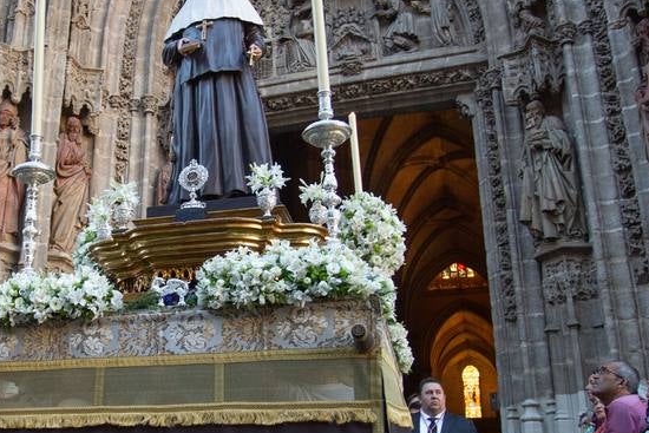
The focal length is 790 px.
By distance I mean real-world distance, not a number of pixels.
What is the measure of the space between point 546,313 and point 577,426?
1.24 metres

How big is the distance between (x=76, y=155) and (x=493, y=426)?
15787 millimetres

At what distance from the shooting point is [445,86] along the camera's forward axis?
1111 cm

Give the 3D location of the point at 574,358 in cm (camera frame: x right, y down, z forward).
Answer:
(251, 149, 883)

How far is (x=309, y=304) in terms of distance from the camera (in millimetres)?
3277

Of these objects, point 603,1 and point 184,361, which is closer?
point 184,361

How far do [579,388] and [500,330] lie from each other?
116 centimetres

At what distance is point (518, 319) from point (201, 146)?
547 cm

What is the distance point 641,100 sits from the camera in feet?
28.6

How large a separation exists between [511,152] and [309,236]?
662 cm

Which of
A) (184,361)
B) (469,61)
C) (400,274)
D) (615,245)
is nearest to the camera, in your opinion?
(184,361)

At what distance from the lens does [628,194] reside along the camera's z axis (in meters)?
8.90

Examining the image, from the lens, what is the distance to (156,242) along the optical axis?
12.5ft

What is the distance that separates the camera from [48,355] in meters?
3.37

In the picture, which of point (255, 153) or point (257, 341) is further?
point (255, 153)

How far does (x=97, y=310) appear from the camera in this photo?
338 centimetres

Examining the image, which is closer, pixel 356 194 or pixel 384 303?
pixel 384 303

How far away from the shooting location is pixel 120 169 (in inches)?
406

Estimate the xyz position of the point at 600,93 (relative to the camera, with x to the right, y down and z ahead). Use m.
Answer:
(2.87, -1.30, 9.42)

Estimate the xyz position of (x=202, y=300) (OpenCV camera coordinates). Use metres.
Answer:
(-0.53, 0.36, 3.35)

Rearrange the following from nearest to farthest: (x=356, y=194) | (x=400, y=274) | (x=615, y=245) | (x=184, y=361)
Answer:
1. (x=184, y=361)
2. (x=356, y=194)
3. (x=615, y=245)
4. (x=400, y=274)

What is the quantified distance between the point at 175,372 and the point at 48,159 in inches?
272

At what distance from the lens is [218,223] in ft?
12.3
